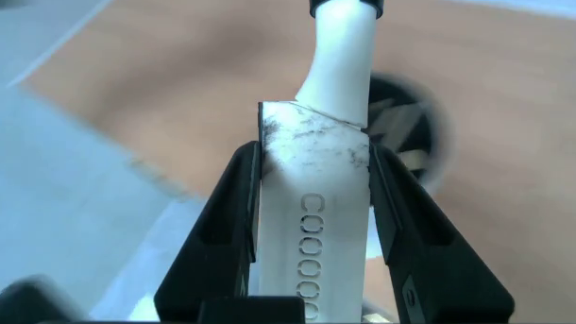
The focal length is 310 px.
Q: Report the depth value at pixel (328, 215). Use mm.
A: I'd estimate 129 millimeters.
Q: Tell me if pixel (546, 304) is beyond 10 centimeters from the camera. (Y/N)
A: Y.
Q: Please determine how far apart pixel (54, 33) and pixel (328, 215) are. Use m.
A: It comes to 1.003 meters.
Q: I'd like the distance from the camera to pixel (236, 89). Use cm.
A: It's about 65.1 centimeters away.
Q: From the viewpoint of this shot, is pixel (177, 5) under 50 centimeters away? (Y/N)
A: N.
